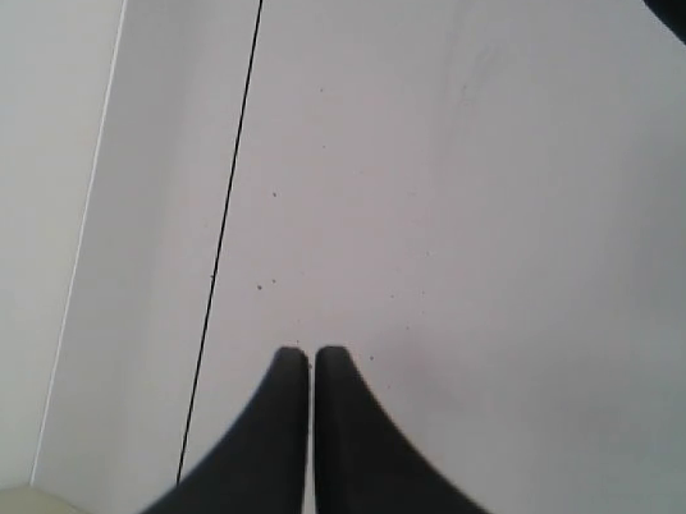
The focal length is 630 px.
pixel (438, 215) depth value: 74.8 centimetres
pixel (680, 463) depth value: 61.5 centimetres
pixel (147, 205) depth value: 99.0 centimetres
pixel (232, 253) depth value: 89.8 centimetres
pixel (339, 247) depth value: 81.0 centimetres
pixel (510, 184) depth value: 70.9 centimetres
